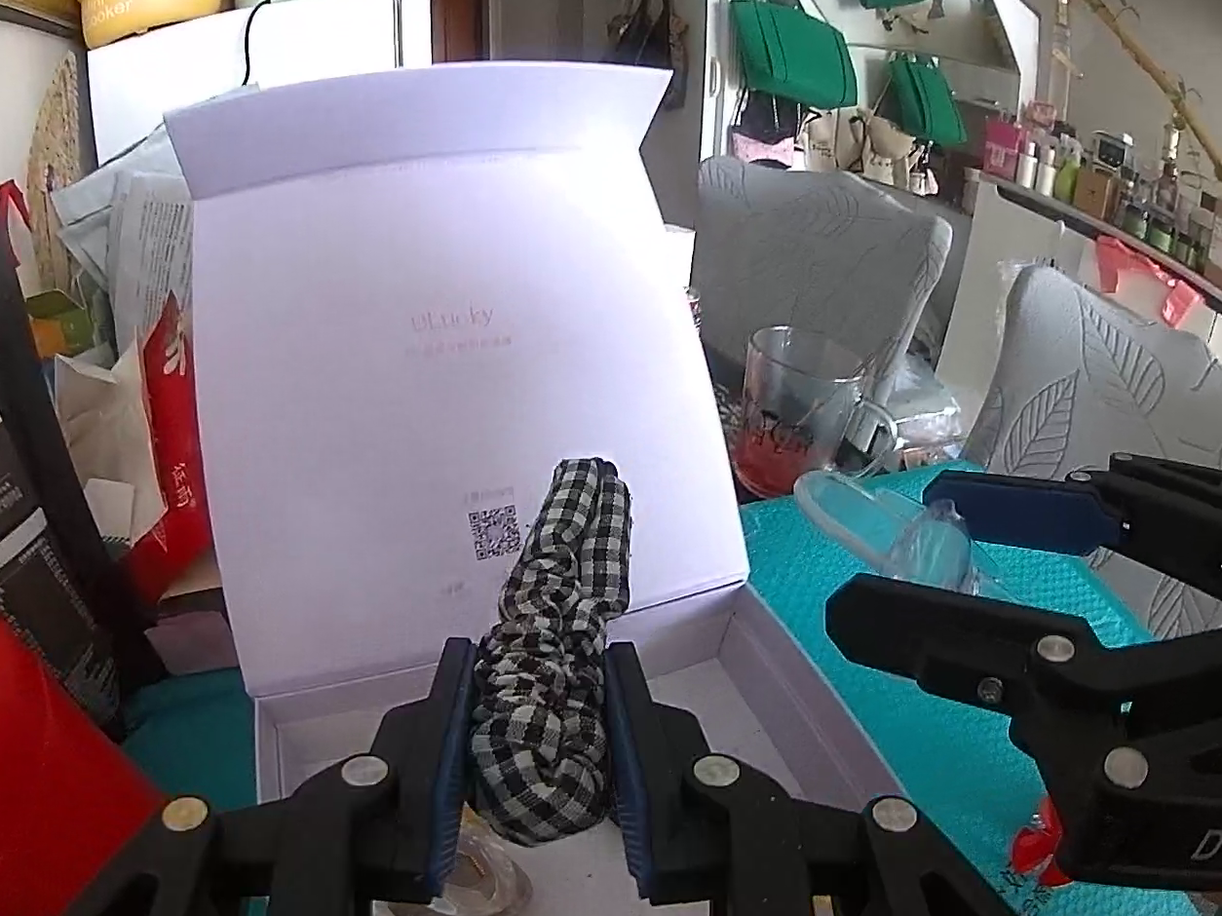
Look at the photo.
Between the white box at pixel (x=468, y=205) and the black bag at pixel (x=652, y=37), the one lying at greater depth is the black bag.
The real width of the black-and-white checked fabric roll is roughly 2.3cm.
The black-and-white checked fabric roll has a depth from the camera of 9.3cm.
